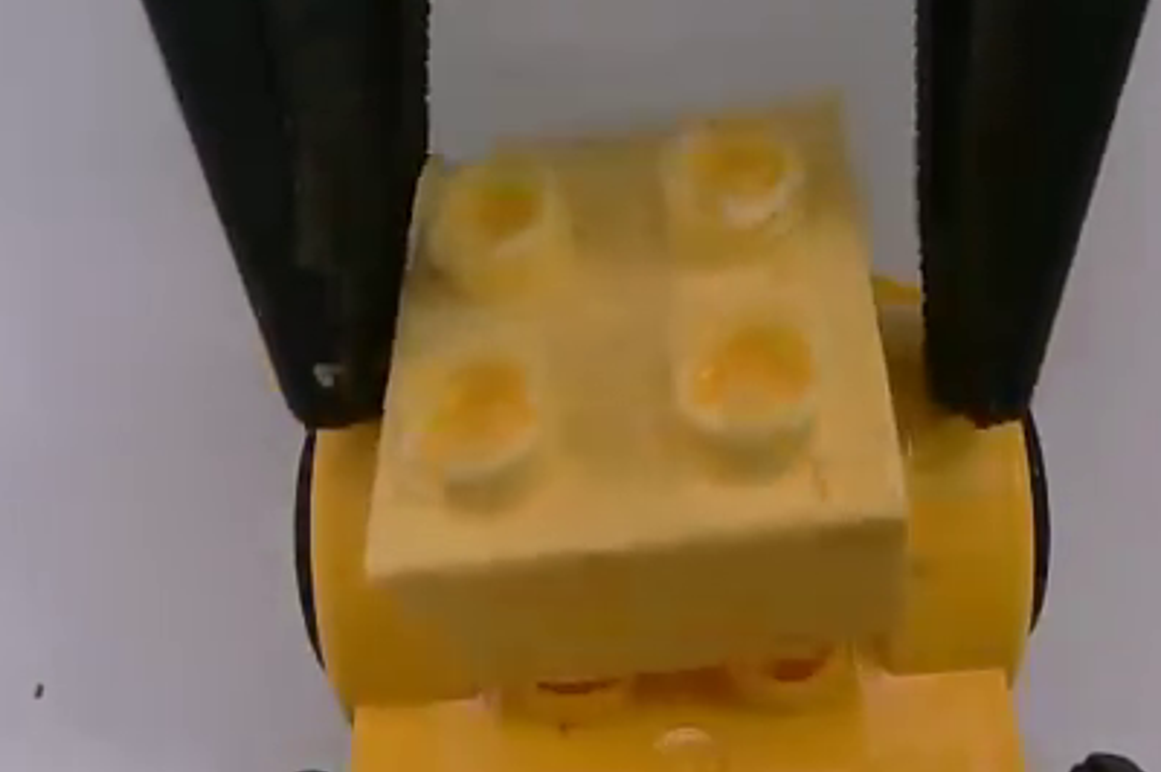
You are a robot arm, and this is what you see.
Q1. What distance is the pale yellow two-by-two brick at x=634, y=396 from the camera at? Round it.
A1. ~7 centimetres.

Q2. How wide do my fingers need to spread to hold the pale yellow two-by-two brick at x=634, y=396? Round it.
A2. ~3 centimetres.

